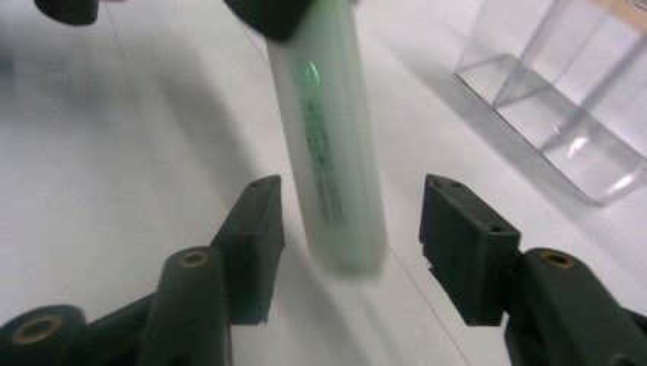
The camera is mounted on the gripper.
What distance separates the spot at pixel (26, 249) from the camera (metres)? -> About 0.159m from the camera.
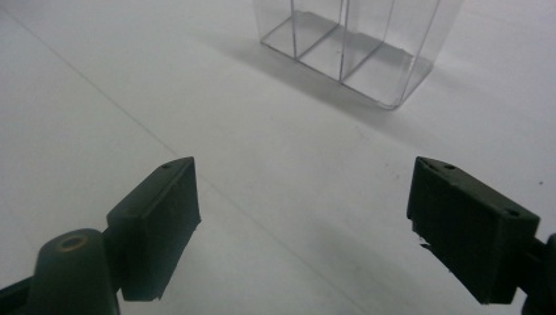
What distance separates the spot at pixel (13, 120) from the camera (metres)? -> About 0.223m from the camera.
